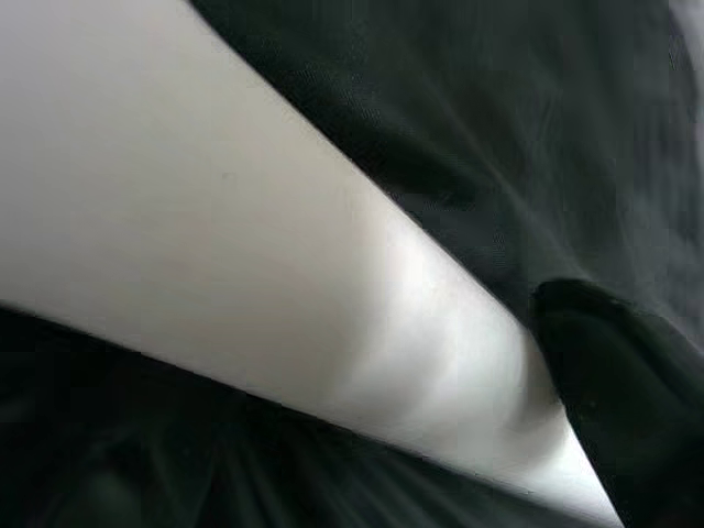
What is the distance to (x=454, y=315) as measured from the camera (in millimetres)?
74

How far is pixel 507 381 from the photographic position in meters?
0.082

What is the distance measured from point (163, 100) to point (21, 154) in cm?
2.2

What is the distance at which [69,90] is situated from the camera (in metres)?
0.066

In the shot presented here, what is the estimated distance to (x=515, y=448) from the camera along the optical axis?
0.284 feet

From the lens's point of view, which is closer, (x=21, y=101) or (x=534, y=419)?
(x=21, y=101)

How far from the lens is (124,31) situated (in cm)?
6.8

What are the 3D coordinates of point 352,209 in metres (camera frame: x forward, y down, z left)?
(0.065, -0.008, 0.000)

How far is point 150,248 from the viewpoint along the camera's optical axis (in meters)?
0.072

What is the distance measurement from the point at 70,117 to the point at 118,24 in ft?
0.052

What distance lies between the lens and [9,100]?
6.3cm

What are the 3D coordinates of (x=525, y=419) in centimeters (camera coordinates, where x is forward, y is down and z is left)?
(8.5, 3.0, -3.2)

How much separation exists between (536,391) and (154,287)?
7.1 centimetres

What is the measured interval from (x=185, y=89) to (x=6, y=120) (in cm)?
2.5

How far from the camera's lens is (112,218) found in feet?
0.232

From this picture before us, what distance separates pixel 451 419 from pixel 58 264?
72 mm

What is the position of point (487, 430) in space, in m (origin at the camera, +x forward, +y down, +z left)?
(0.083, 0.032, -0.025)

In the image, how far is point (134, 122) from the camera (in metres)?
0.070
